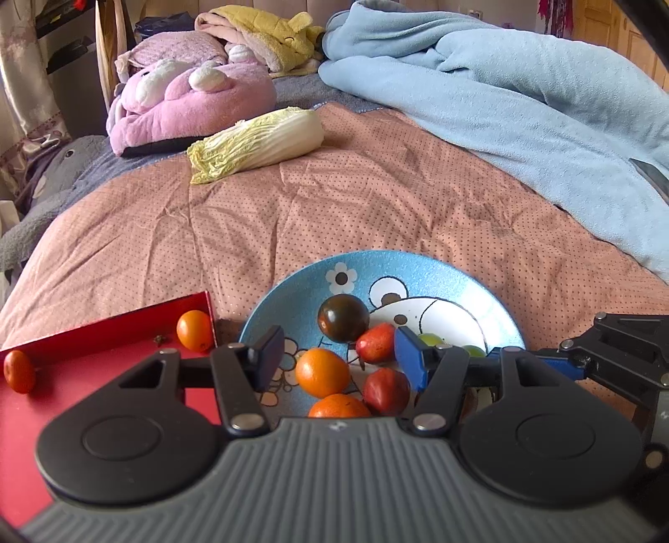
(1) Depth order question: does the quilt near 376,201 come after the blue plate near 460,294 going away from the camera? Format: JSON
Solution: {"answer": true}
(2) camera to the surface at 339,141 distance pls
I need it in millimetres. Format: JSON
Solution: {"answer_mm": 478}
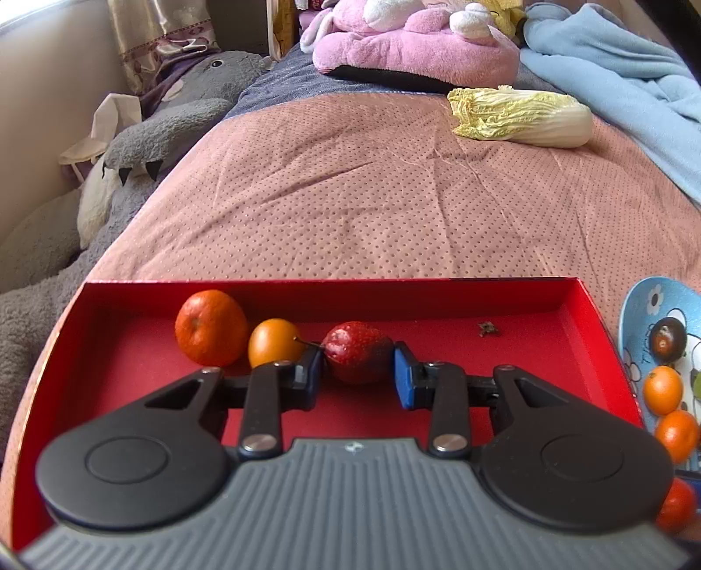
(3) Depth order question: does the red pear near 357,350 come after the surface at 286,152 going away from the camera? Format: JSON
Solution: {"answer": false}
(4) camera to the red tray near 438,302 distance pls
I need it in millimetres. Format: JSON
Solution: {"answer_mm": 185}
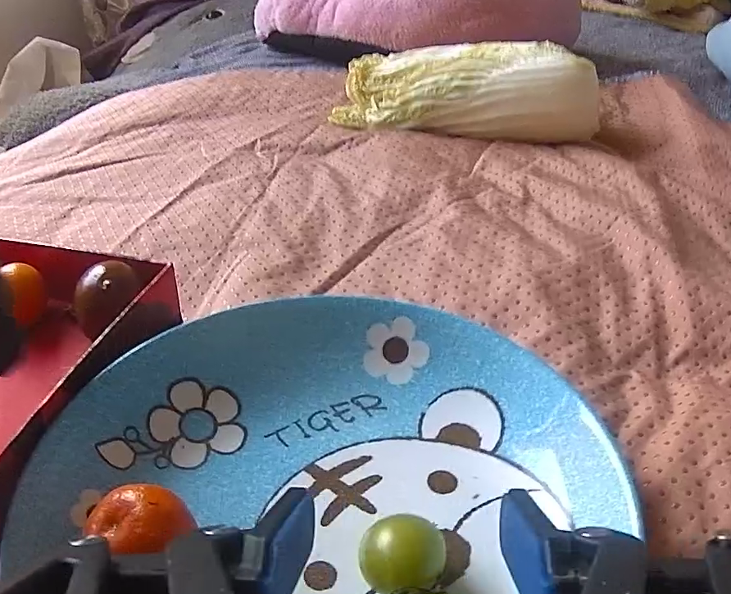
(5) Depth order question: does the orange fruit near 139,519 come after the pink dotted bedspread near 574,215 going away from the camera? Format: JSON
Solution: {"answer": false}
(6) camera to the surface at 313,25 distance pls
I need it in millimetres. Format: JSON
Solution: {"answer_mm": 600}
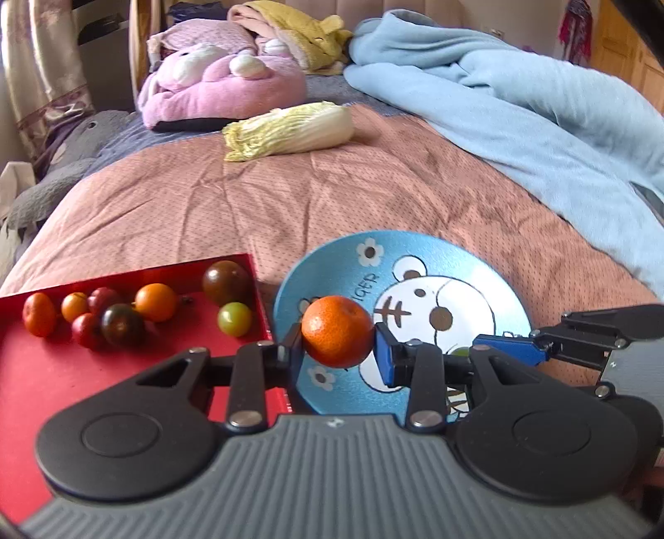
(7) Depth order question: does the pink dotted bedspread near 199,207 come after the pale yellow-white napa cabbage near 291,129 going away from the camera? Format: JSON
Solution: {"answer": false}
(8) camera to the surface at 98,245 distance pls
I need it in millimetres. Format: JSON
Solution: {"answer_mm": 284}
